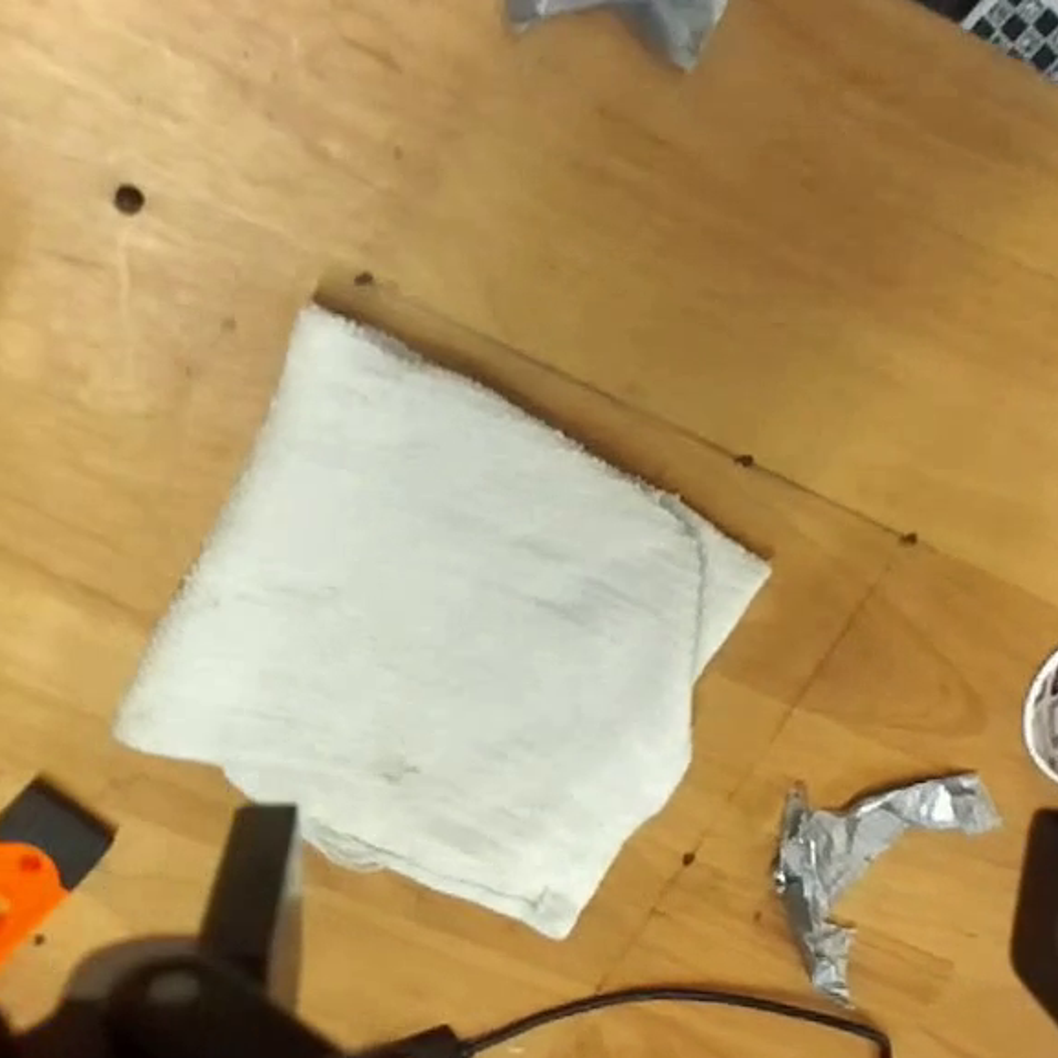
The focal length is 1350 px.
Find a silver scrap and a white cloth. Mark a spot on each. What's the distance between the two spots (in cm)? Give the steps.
Silver scrap: pixel (833, 840), depth: about 52.8 cm
White cloth: pixel (457, 607), depth: about 47.0 cm
Offset in the image plane: about 17.4 cm
Depth offset = 52.8 - 47.0 = 5.8 cm
Total distance = sqrt(offset in the image plane^2 + depth offset^2) = sqrt(17.4^2 + 5.8^2) = 18.3 cm
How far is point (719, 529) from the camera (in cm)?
47.5
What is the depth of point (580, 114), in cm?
41.2
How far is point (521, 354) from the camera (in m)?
0.446
